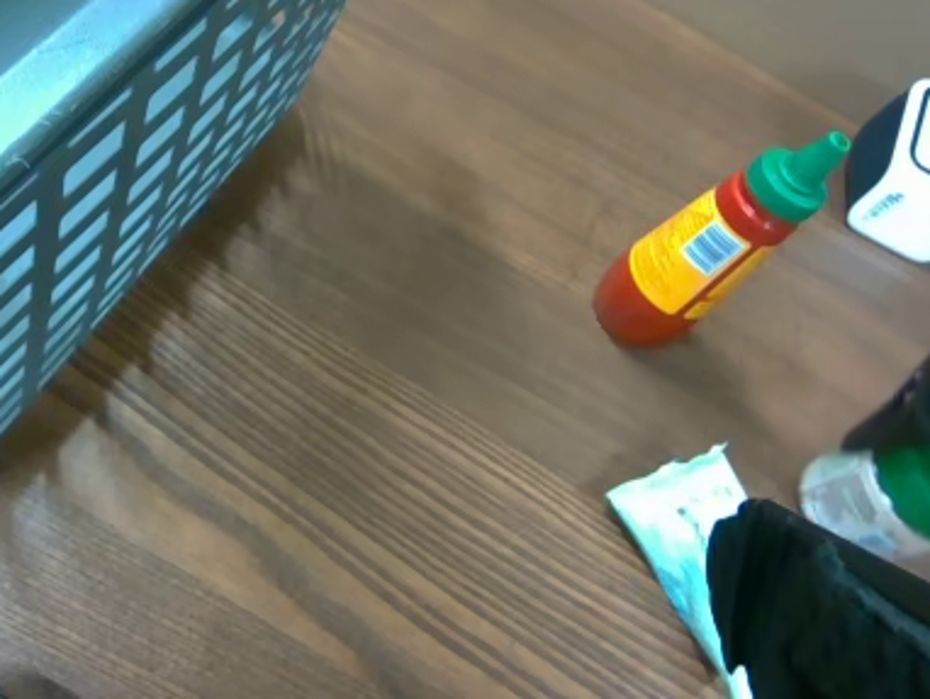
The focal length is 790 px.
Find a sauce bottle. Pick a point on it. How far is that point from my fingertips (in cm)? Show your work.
Where the fingertips would meet: at (343, 541), depth ≈ 9.5 cm
Sauce bottle: at (697, 256), depth ≈ 44.2 cm
Ahead = object depth - fingertip depth = 44.2 - 9.5 = 34.7 cm
Right of the fingertips ≈ 19.5 cm
Down from the fingertips ≈ -3.7 cm
Straight-line distance = √(ahead² + right² + down²) = √(34.7² + 19.5² + (-3.7)²) = 40.0 cm
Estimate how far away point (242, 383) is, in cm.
42.6
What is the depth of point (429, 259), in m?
0.506
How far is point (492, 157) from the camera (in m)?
0.574
